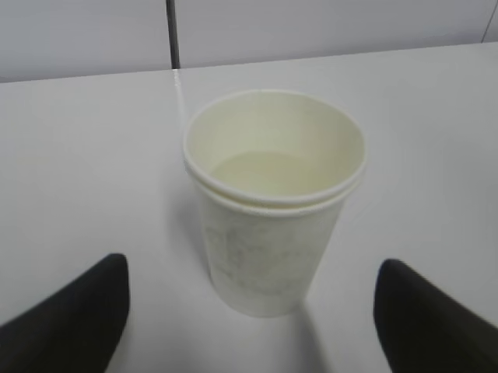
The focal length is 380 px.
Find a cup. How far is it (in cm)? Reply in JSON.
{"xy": [275, 158], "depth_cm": 18.0}
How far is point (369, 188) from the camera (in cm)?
25.2
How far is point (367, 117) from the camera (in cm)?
32.1
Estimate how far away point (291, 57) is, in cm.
41.7
